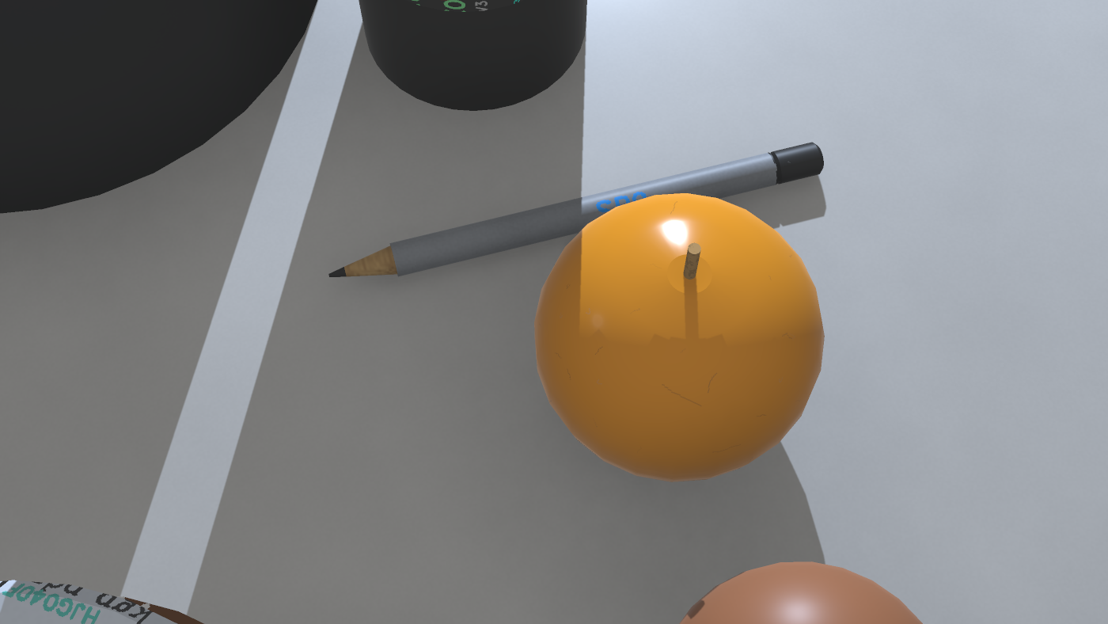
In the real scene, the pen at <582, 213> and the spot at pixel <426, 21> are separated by six centimetres, point to point.
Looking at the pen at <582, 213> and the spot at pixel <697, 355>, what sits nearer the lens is the spot at pixel <697, 355>.
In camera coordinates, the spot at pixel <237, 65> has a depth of thirty-four centimetres.
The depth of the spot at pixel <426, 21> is thirty-three centimetres.
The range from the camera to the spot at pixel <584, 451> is thirty-one centimetres.
